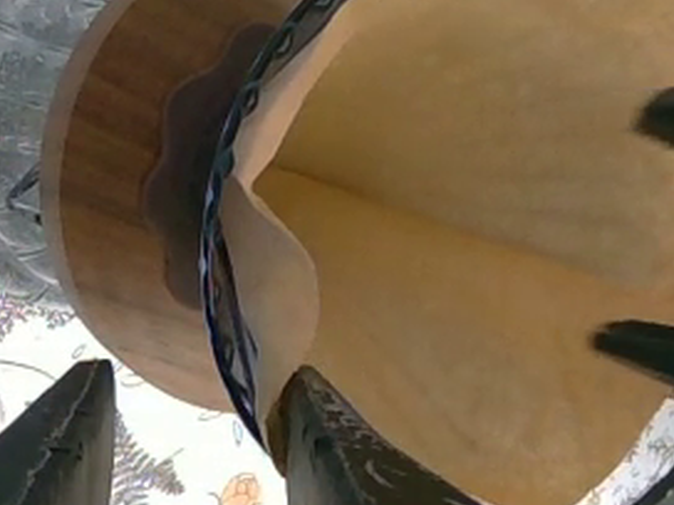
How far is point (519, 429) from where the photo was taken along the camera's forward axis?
163mm

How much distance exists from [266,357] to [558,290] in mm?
71

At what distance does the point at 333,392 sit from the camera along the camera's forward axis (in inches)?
5.08

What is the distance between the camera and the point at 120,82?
172 millimetres

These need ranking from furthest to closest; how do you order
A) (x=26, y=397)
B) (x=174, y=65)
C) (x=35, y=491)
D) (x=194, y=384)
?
(x=26, y=397), (x=194, y=384), (x=174, y=65), (x=35, y=491)

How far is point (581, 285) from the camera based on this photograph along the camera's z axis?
7.10 inches

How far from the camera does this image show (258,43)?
0.176m

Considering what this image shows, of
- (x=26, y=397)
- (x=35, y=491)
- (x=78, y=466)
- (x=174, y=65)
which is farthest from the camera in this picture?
(x=26, y=397)

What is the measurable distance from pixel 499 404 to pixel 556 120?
52mm

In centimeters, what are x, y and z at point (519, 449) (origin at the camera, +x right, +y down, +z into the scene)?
(2.9, 3.2, 16.1)

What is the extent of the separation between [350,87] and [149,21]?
40 millimetres

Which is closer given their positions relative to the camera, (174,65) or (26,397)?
(174,65)

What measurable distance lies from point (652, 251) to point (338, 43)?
81mm

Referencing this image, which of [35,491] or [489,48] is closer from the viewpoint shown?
[35,491]

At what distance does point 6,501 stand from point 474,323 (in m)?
0.104

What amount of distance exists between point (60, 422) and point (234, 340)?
3.0 centimetres

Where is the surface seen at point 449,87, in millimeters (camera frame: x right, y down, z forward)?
(20, -30, 181)

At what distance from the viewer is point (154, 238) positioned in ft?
0.592

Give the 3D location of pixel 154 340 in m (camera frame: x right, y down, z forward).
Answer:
(-0.036, 0.018, 0.190)

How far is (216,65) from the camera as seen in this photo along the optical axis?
17.6cm

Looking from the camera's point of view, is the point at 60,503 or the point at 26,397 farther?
the point at 26,397

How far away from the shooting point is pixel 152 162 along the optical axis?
0.175 meters

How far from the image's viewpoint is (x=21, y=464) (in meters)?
0.096
